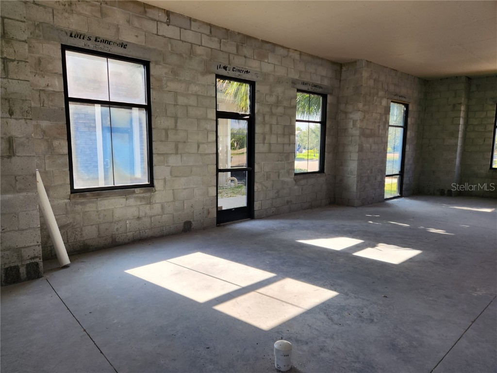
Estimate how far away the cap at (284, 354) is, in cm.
226.4
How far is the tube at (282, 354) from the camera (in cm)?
226.4
